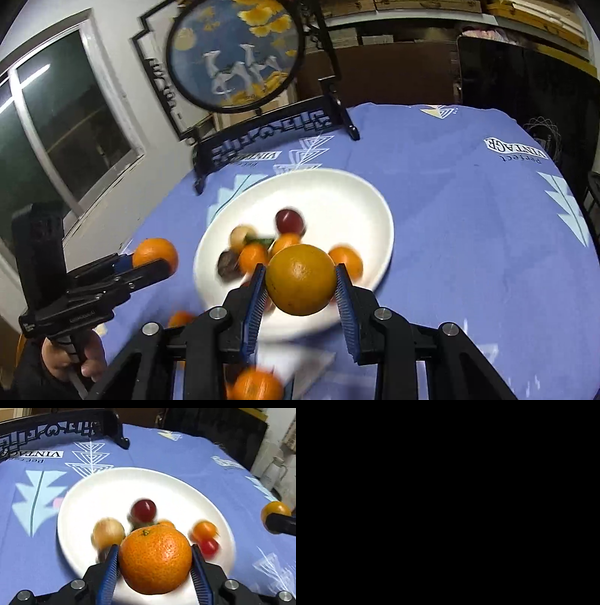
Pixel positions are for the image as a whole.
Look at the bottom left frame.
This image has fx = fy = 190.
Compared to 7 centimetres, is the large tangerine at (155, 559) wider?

no

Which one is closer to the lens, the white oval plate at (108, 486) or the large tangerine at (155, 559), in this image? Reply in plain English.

The large tangerine, I think.

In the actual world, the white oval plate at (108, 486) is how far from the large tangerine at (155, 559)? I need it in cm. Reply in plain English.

Estimated: 23.6 centimetres.

